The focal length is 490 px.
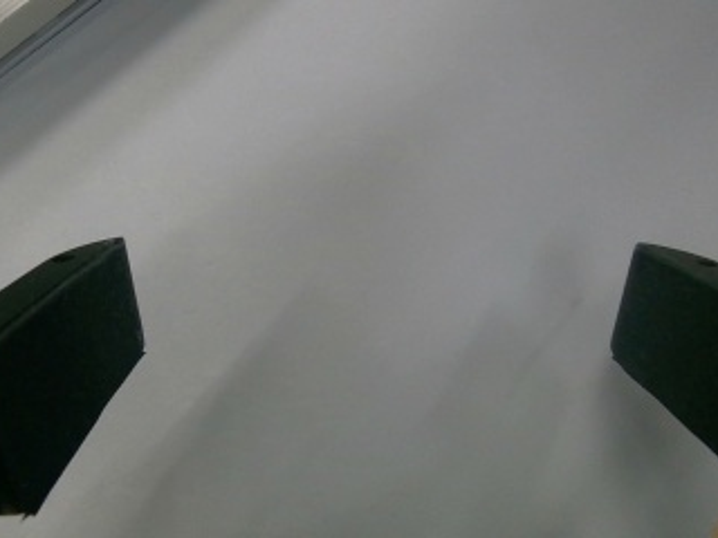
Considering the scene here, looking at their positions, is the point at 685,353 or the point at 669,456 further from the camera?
the point at 669,456

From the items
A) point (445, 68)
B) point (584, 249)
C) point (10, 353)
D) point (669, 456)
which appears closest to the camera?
point (10, 353)

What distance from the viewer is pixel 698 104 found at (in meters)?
0.14

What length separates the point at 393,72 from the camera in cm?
15.5

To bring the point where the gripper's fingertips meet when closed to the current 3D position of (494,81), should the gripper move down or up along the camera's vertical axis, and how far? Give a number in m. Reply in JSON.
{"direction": "up", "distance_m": 0.059}

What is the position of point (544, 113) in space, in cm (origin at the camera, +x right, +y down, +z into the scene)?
(5.3, -4.5, 14.2)

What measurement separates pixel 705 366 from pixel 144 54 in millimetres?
188

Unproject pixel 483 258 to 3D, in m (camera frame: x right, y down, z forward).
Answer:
(0.032, -0.003, 0.126)

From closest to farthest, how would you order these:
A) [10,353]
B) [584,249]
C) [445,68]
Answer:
[10,353]
[584,249]
[445,68]

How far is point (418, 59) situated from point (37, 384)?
13.9cm

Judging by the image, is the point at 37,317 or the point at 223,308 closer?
the point at 37,317

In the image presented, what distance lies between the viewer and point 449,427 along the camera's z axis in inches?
4.34

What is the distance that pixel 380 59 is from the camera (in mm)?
158

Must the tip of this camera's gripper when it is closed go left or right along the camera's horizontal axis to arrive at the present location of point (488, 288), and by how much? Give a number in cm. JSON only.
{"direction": "right", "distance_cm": 2.6}

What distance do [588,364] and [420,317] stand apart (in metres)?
0.04

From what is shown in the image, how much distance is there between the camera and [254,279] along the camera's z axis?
0.13 m

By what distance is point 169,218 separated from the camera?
0.468 ft

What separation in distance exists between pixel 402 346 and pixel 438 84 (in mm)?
84

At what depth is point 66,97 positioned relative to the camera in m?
0.17

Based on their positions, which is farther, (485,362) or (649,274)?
(485,362)

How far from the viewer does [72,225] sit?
146mm

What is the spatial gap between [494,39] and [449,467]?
12.9 cm

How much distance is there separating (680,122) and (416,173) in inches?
2.89

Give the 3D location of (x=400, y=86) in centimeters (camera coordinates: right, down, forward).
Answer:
(1.3, -5.7, 15.3)

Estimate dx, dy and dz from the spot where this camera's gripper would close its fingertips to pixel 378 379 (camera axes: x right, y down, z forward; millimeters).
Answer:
(-2, 24, 4)

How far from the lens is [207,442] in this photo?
11.5 cm

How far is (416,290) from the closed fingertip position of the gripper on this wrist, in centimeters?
1.5
